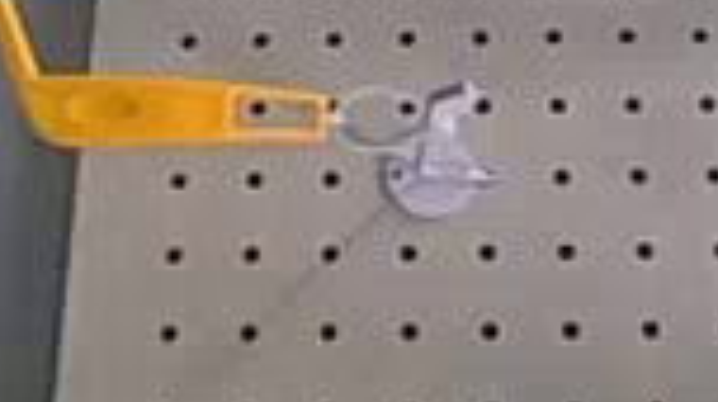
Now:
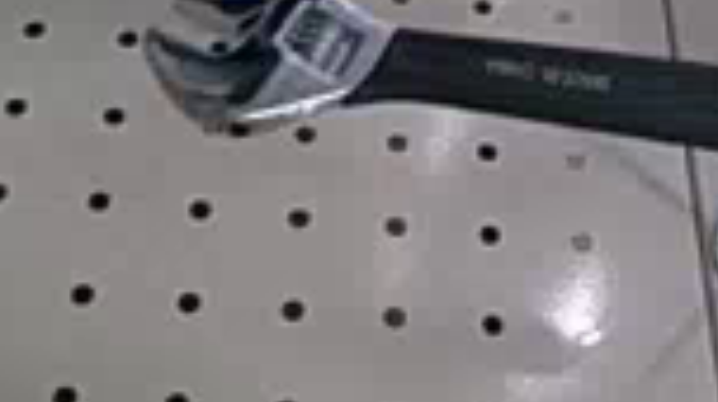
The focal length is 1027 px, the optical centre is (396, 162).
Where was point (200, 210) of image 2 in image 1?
[713, 175]
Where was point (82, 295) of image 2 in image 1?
[642, 251]
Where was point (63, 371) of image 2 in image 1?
[644, 310]
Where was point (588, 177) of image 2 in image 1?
out of view
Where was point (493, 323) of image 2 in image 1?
out of view
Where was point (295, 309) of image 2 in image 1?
out of view
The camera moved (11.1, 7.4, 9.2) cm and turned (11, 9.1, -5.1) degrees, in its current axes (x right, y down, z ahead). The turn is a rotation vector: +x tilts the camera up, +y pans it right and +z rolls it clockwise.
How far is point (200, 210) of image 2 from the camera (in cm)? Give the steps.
Same point in image 1: (713, 175)
Lens distortion: small
With the camera's turn undone = (713, 175) rotated by (-11, -9.1, 5.1) degrees = (535, 392)
Disparity in x = 535 - 200 = 335 px
Pixels from centre = 535 - 396 = 139 px
Depth = (focal length * move right - pixels from centre * move ahead) / disparity = (1027 * 11.1 - 139 * 9.2) / 335 = (11399.7 - 1278.8) / 335 = 10120.9 / 335 = 30.2 cm
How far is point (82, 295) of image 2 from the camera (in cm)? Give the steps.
Same point in image 1: (642, 251)
Lens distortion: small
With the camera's turn undone = (642, 251) rotated by (-11, -9.1, 5.1) degrees = (462, 466)
Disparity in x = 462 - 82 = 380 px
Pixels from centre = 462 - 396 = 66 px
Depth = (focal length * move right - pixels from centre * move ahead) / disparity = (1027 * 11.1 - 66 * 9.2) / 380 = (11399.7 - 607.2) / 380 = 10792.5 / 380 = 28.4 cm
